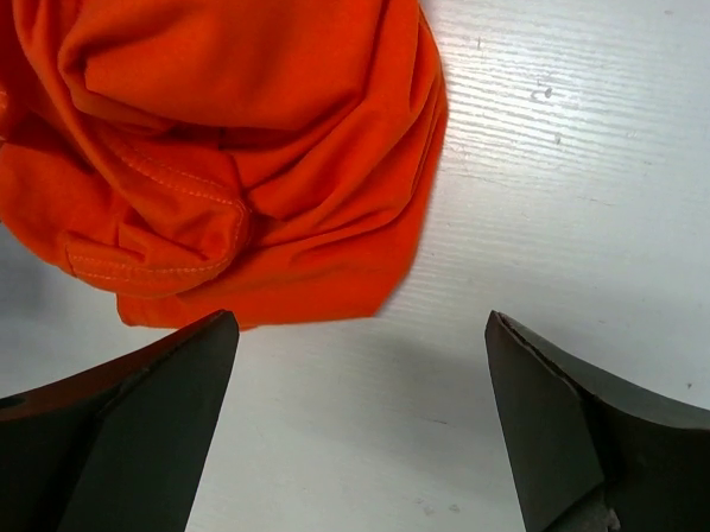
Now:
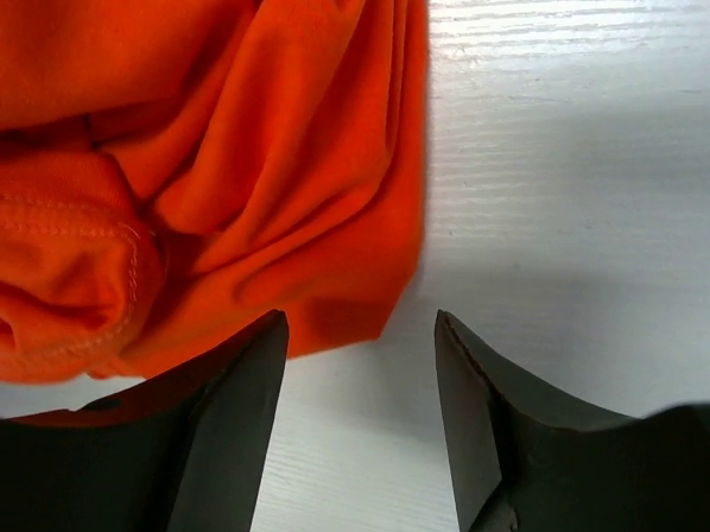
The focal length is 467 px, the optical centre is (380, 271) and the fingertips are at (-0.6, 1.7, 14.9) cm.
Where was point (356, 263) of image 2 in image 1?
[373, 258]
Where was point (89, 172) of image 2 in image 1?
[218, 163]
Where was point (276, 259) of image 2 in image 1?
[324, 244]
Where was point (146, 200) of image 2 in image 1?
[246, 189]
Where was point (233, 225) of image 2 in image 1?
[299, 217]
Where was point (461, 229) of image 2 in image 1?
[440, 253]
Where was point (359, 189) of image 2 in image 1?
[388, 211]
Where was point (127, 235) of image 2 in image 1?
[239, 207]
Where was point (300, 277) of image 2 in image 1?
[337, 259]
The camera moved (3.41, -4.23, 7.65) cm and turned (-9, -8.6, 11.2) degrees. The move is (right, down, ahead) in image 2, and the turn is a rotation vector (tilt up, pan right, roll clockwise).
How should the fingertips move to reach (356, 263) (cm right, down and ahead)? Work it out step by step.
In image 1: (373, 258)
Lens distortion: small
Corrected for the turn = (373, 258) rotated by (9, 8.6, -11.2) degrees = (434, 178)
Disparity in y = 178 - 263 = -85 px
Pixels from centre = 178 - 271 = -93 px
Depth = (focal length × move down - pixels from centre × move ahead) / disparity = (467 × (-4.23) - (-93) × 7.65) / (-85) = (-1975.41 - (-711.45)) / (-85) = -1263.96 / (-85) = 14.9 cm
Right of the camera = (x - centre x) × depth / focal length = (356 - 380) × 14.9 / 467 = -0.8 cm
Down from the camera = (y - centre y) × depth / focal length = (263 - 271) × 14.9 / 467 = -0.3 cm
Offset = (right, down, depth) - fingertips = (-0.8, -0.3, 14.9) - (-0.6, 1.7, 14.9) = (-0.2, -2.0, 0.0) cm
Would closing now pinch that exact spot? maybe
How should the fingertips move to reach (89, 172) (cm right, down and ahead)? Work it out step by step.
In image 1: (218, 163)
Lens distortion: small
Corrected for the turn = (218, 163) rotated by (9, 8.6, -11.2) degrees = (263, 117)
Disparity in x = 263 - 89 = 174 px
Pixels from centre = 263 - 380 = -117 px
Depth = (focal length × move right - pixels from centre × move ahead) / disparity = (467 × 3.41 - (-117) × 7.65) / 174 = (1592.47 - (-895.05)) / 174 = 2487.52 / 174 = 14.3 cm
Right of the camera = (x - centre x) × depth / focal length = (89 - 380) × 14.3 / 467 = -8.9 cm
Down from the camera = (y - centre y) × depth / focal length = (172 - 271) × 14.3 / 467 = -3.0 cm
Offset = (right, down, depth) - fingertips = (-8.9, -3.0, 14.3) - (-0.6, 1.7, 14.9) = (-8.3, -4.7, -0.6) cm
Would closing now pinch that exact spot? no
